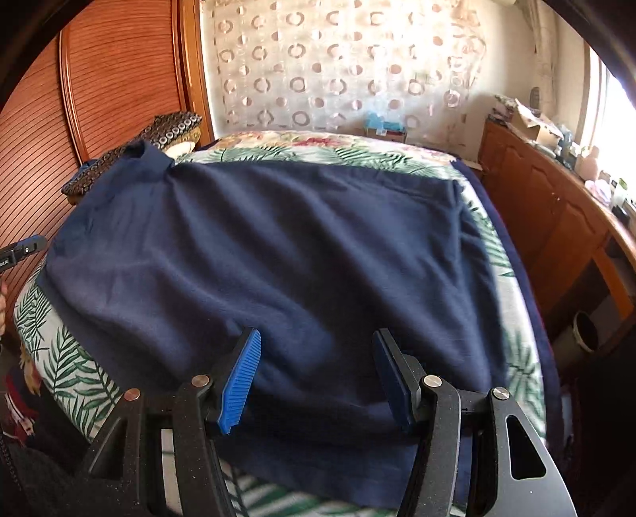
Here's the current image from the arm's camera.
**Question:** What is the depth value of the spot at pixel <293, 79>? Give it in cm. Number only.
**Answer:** 152.3

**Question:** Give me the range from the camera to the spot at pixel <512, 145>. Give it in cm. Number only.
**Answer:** 106.7

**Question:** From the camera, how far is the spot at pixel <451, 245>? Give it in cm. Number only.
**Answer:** 18.1

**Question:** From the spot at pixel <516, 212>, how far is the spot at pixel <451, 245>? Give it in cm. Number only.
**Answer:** 147.2

